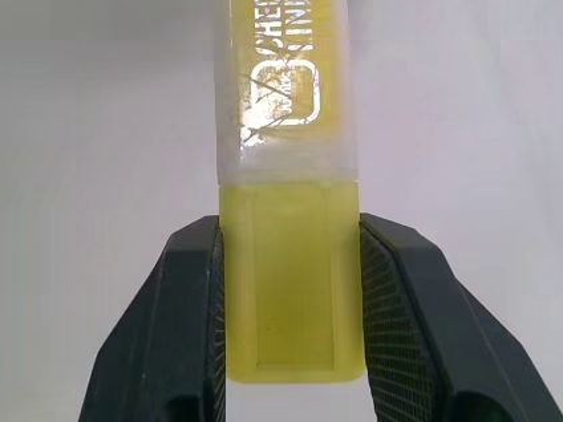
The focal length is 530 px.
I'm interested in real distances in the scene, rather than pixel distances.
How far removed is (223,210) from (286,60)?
2.8cm

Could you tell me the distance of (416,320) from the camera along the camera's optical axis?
6.8 centimetres

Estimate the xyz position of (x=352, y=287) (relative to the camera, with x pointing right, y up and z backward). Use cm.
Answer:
(1.2, -1.3, -9.0)

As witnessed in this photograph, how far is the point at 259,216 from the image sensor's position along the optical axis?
8.9 cm

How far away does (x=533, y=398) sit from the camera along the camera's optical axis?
6.2cm

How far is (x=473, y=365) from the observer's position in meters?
0.063

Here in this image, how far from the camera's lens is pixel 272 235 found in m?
0.089

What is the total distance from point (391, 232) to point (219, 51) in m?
0.043

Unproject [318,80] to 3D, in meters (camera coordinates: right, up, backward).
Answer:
(0.006, 0.023, -0.092)

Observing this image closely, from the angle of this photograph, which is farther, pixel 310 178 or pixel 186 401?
pixel 310 178

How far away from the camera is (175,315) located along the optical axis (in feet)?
0.218

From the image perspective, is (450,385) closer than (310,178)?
Yes

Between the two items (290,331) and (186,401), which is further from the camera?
(290,331)

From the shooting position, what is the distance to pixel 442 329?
0.217ft

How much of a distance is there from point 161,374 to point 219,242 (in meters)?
0.030

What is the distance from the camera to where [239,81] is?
9.1cm

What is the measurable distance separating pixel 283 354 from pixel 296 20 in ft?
0.189

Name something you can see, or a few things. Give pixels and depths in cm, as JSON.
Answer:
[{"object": "chunky yellow highlighter", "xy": [284, 70], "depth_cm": 9.2}]
